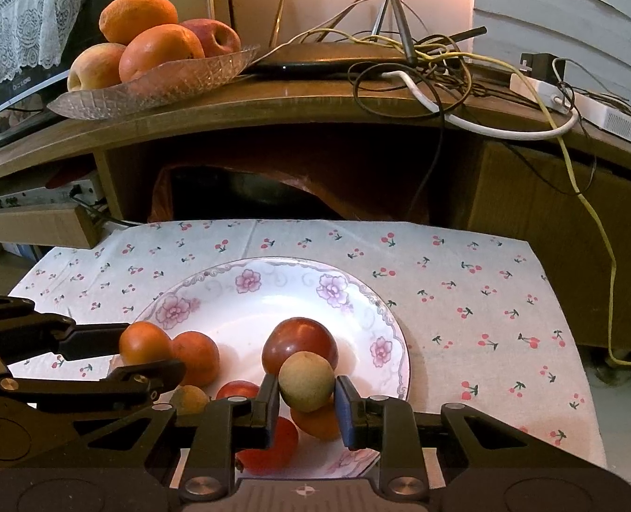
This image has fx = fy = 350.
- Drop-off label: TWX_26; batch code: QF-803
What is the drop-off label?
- The drop-off label is TWX_26.
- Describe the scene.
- A robot gripper works over a floral plate of small round fruits on a cherry-print cloth. Behind it is a curved wooden desk with a glass dish of larger fruit on the left and tangled cables on the right.
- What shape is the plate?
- Round
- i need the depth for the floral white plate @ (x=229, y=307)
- 9.8 in
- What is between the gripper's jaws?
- A small tan-green round fruit
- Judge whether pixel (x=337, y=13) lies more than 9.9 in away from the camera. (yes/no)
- yes
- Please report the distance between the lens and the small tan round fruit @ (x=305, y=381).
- 5.1 in
